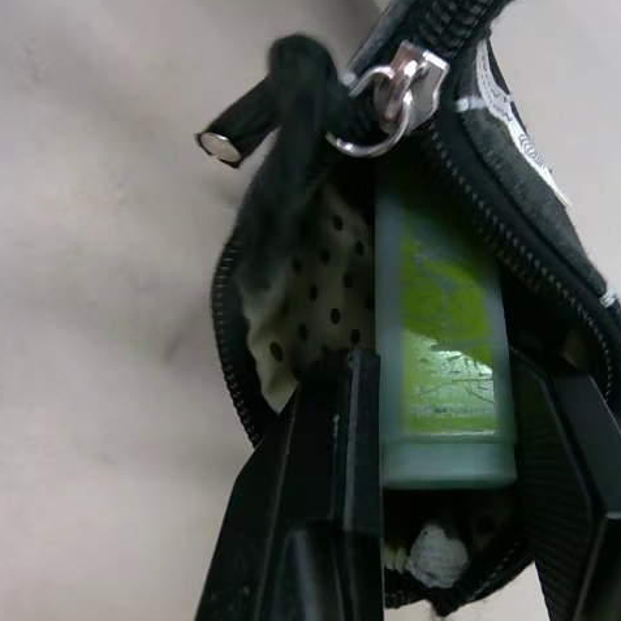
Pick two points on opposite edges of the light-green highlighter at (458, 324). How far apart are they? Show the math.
True size ≈ 2.2 cm
Edge pixels: (377, 328), (504, 322)
Size in pixels = √((504 - 377)² + (328 - 322)²) = 127 px
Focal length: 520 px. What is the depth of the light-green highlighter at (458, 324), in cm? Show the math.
Distance from the camera = focal length × true size / size in pixels = 520 × 2.2 / 127 = 9.0 cm
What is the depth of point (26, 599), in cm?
11.9
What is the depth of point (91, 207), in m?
0.130
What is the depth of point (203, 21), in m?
0.149
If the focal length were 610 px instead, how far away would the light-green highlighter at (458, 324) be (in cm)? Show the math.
Distance from the camera = focal length × true size / size in pixels = 610 × 2.2 / 127 = 10.6 cm
